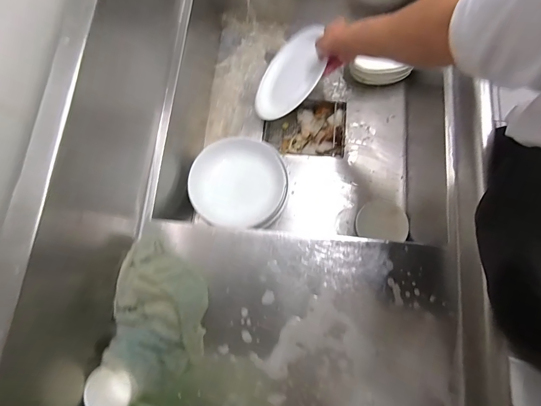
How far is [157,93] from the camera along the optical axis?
29.41 inches

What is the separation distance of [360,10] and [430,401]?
0.895m

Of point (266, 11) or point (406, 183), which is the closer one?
point (406, 183)

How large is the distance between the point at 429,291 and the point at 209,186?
478 mm

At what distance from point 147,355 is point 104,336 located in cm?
8.0

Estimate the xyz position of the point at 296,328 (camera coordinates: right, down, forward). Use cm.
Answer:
(4.1, 19.8, 49.1)

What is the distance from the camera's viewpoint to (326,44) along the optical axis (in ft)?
1.910

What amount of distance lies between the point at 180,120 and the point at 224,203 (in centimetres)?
25.0

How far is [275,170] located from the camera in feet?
2.430

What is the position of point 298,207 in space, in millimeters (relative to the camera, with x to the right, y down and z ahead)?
(68, 10, 749)

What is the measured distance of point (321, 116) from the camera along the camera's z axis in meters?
0.819

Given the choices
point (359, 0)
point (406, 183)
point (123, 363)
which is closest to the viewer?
point (123, 363)

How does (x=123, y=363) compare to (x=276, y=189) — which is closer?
(x=123, y=363)

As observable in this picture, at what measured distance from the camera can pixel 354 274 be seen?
50.3cm

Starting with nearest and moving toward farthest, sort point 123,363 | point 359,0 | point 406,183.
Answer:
point 123,363, point 406,183, point 359,0

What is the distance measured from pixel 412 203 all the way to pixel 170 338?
0.555 m

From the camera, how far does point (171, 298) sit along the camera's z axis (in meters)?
0.475

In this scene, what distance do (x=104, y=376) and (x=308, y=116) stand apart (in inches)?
27.62

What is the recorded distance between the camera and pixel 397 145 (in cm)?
75.8

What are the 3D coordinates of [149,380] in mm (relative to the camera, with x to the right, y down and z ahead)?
(-176, 260, 457)

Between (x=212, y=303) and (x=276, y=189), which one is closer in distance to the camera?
(x=212, y=303)

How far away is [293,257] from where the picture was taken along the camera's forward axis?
519mm

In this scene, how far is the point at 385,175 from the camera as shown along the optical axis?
29.55 inches
